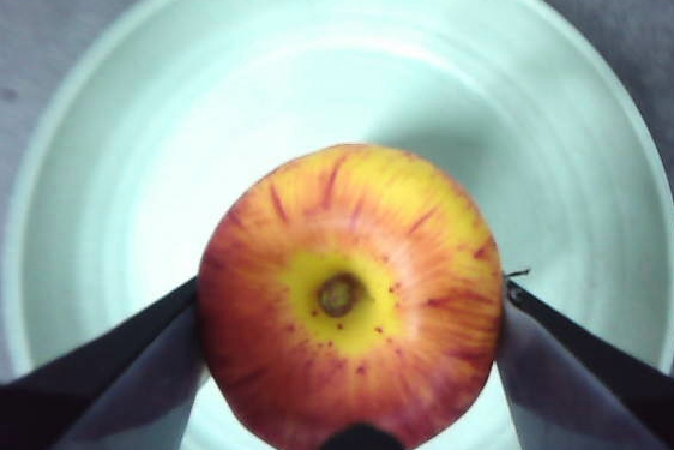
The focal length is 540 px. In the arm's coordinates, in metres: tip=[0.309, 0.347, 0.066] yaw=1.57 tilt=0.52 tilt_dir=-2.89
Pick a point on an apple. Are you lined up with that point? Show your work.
Apple: pixel (350, 299)
Going straight down, the gripper lands at: (353, 287)
Error right in the picture ≈ 0.003 m
Error up in the picture ≈ -0.001 m
Picture right, in the arm's axes = (cos(yaw), sin(yaw)) = (cos(1.57), sin(1.57)) = (0.001, 1.000)
Picture up, in the arm's axes = (-sin(yaw), cos(yaw)) = (-1.000, 0.001)
Move = error right × picture right + error up × picture up = 0.003 × (0.001, 1.000) + (-0.001) × (-1.000, 0.001) = (0.001, 0.003) m
Goal = tip + move = (0.309, 0.347) + (0.001, 0.003) = (0.310, 0.350) m
Distance to move = √(0.001² + 0.003²) = 0.003 m
Lined up (within 0.02 m)? 0.003 < 0.02, so yes
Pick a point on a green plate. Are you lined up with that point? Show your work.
Green plate: pixel (320, 53)
Going straight down, the gripper lands at: (353, 287)
Error right in the picture ≈ -0.018 m
Error up in the picture ≈ 0.076 m
Picture right, in the arm's axes = (cos(yaw), sin(yaw)) = (cos(1.57), sin(1.57)) = (0.001, 1.000)
Picture up, in the arm's axes = (-sin(yaw), cos(yaw)) = (-1.000, 0.001)
Move = error right × picture right + error up × picture up = -0.018 × (0.001, 1.000) + 0.076 × (-1.000, 0.001) = (-0.076, -0.018) m
Goal = tip + move = (0.309, 0.347) + (-0.076, -0.018) = (0.233, 0.329) m
Distance to move = √((-0.076)² + (-0.018)²) = 0.078 m
Lined up (within 0.02 m)? 0.078 ≥ 0.02, so no
